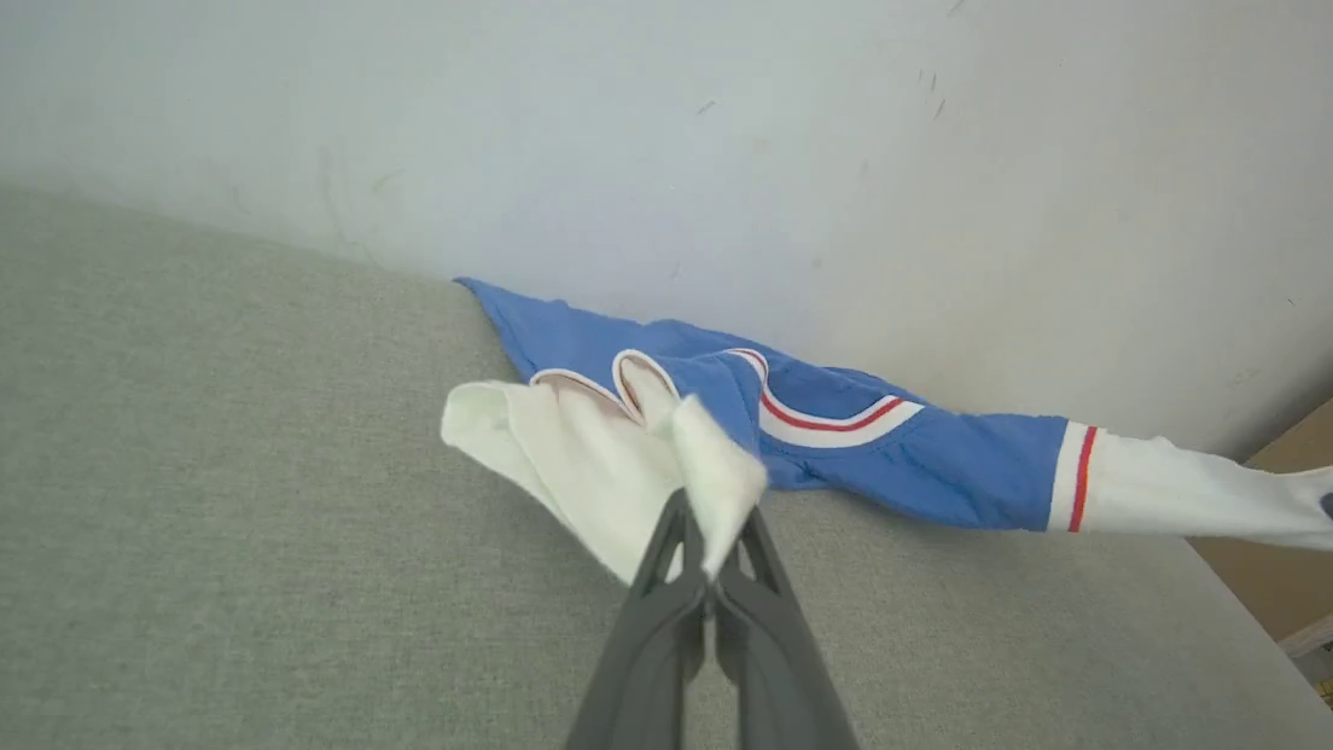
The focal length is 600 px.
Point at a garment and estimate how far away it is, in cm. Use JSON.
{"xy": [966, 469], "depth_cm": 30.7}
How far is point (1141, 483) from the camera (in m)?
0.277
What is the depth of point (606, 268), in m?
0.506
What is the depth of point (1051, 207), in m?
0.558
